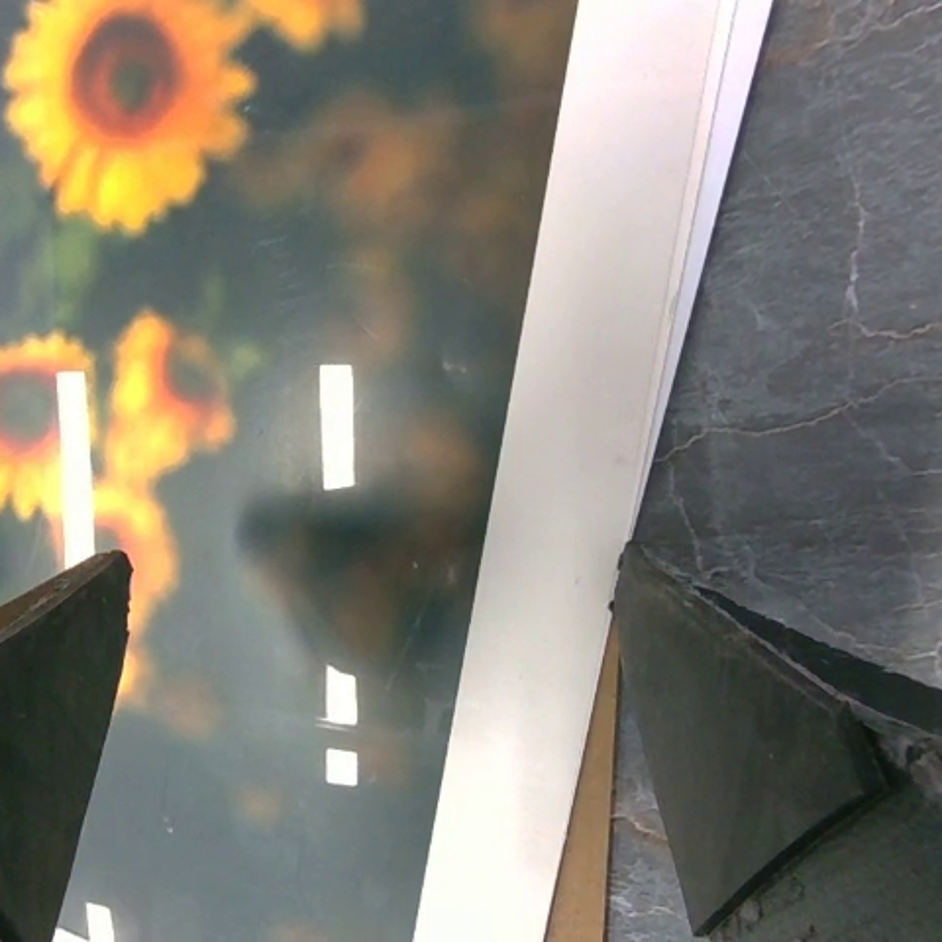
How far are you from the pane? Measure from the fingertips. 95 mm
